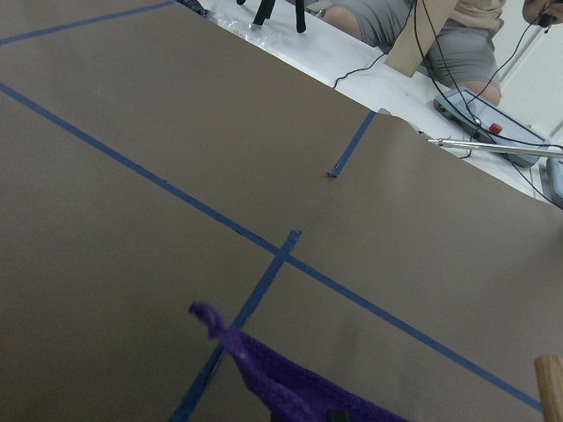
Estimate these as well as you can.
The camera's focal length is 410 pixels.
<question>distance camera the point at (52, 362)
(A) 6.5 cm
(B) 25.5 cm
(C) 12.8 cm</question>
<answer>(B) 25.5 cm</answer>
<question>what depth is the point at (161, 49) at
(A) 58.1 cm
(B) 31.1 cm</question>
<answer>(A) 58.1 cm</answer>
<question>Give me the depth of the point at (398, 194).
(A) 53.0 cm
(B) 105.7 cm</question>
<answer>(A) 53.0 cm</answer>
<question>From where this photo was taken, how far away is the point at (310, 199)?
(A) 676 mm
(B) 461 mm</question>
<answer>(B) 461 mm</answer>
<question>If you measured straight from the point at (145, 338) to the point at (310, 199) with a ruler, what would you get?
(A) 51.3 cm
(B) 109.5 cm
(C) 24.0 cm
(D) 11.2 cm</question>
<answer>(C) 24.0 cm</answer>
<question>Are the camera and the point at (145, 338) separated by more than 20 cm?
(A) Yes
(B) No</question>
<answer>(A) Yes</answer>
